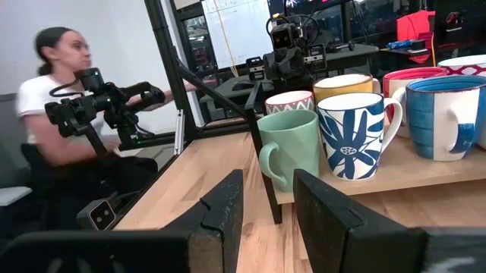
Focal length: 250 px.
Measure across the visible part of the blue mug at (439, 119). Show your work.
True size: about 12.1 cm
Opposite edges: (439, 76), (439, 160)
Size in the image = 160 - 76 = 84 px
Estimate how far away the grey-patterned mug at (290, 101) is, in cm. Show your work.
True size: about 7.8 cm
Opposite edges: (265, 104), (312, 99)
Size in the image = sqrt((312 - 265)^2 + (104 - 99)^2) = 47 px
Depth = focal length * true size / size in the image = 250 * 7.8 / 47 = 41.5 cm
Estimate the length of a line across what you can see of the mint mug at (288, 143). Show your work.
True size: about 12.1 cm
Opposite edges: (287, 111), (290, 191)
Size in the image = sqrt((290 - 287)^2 + (191 - 111)^2) = 80 px
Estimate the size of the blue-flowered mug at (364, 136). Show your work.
True size: about 11.8 cm
Opposite edges: (357, 93), (371, 177)
Size in the image = sqrt((371 - 357)^2 + (177 - 93)^2) = 85 px
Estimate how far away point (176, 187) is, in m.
0.535
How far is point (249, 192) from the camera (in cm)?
45.8
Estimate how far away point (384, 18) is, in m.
3.128
